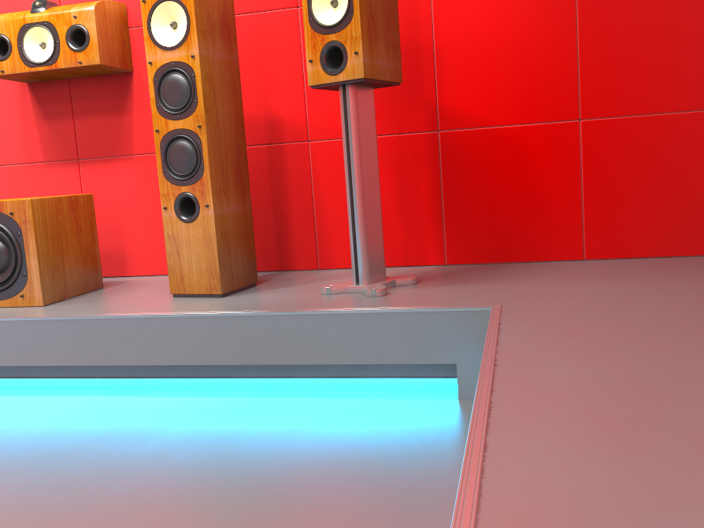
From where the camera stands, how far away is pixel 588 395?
3.64ft

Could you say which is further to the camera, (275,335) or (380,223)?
(380,223)

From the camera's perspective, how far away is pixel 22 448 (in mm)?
1762

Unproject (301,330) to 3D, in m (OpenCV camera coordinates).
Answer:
(-0.14, 0.18, 1.95)

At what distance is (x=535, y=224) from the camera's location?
2.53m

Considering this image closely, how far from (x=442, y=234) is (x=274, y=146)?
73cm

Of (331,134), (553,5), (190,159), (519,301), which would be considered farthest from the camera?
(331,134)

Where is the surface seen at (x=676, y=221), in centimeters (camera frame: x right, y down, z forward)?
(113, -15, 242)

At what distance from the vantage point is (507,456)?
0.91 meters

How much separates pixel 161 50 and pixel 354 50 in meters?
0.65

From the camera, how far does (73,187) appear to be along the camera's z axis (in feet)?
9.65

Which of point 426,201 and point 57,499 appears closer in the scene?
point 57,499

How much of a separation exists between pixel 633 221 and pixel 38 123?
2.40 metres

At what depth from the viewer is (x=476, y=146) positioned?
8.32 feet

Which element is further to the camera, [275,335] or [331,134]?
[331,134]

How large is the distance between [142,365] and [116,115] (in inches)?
43.9

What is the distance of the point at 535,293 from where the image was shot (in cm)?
196

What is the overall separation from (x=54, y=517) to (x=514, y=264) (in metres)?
1.71

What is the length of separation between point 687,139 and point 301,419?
162 centimetres

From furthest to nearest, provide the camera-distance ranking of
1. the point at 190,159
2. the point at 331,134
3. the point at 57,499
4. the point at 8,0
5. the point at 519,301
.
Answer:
the point at 8,0, the point at 331,134, the point at 190,159, the point at 519,301, the point at 57,499

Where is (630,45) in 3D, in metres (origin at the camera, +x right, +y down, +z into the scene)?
(0.95, -0.75, 2.36)

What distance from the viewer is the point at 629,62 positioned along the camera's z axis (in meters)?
2.37

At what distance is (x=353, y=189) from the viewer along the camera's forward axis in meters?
2.14
